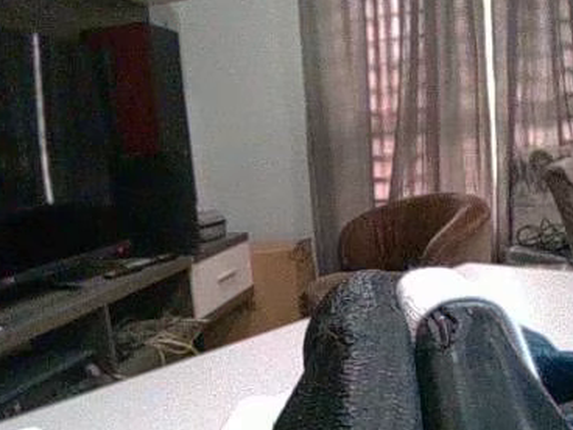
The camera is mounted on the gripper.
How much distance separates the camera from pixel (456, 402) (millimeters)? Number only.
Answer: 64
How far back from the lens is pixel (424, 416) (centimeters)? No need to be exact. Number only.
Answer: 7
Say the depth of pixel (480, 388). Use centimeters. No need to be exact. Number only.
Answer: 6
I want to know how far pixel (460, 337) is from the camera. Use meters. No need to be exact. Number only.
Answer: 0.07
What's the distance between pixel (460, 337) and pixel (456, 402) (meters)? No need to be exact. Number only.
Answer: 0.01
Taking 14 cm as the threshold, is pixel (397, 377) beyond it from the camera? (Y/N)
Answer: N
